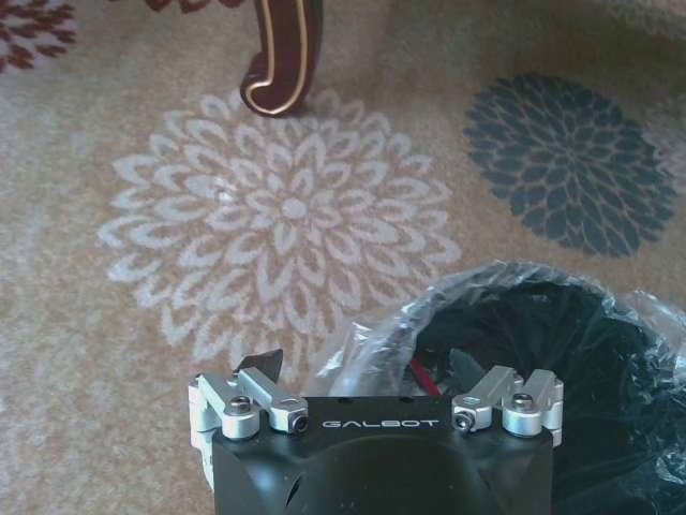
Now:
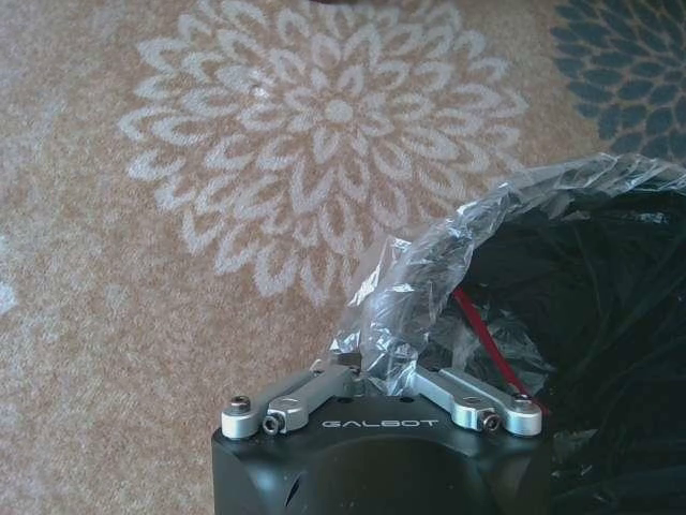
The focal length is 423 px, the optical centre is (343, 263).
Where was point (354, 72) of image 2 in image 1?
[304, 174]
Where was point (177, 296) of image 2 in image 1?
[159, 386]
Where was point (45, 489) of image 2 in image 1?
out of view
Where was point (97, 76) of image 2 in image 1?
[76, 192]
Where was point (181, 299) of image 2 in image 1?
[163, 389]
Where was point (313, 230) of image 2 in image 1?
[279, 314]
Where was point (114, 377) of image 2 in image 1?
[101, 471]
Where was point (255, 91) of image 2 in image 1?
[220, 196]
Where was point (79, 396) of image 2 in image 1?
[67, 495]
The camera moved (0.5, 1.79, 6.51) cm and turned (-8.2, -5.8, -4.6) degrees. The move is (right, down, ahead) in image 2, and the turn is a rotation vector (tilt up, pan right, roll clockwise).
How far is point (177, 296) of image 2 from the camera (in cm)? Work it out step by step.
In image 1: (159, 386)
Lens distortion: small
Without the rotation = (159, 386) rotated by (8.2, 5.8, 4.6) degrees = (206, 307)
Parallax in x = 206 - 177 = 29 px
Pixels from centre = 206 - 343 = -137 px
Depth = (focal length * move right - pixels from centre * move ahead) / parallax = (423 * 0.5 - (-137) * 6.51) / 29 = (211.5 - (-891.87)) / 29 = 1103.37 / 29 = 38.0 cm
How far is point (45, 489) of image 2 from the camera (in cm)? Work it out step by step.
In image 1: out of view, so can't triangulate
Depth by eye ≈ 33.5 cm
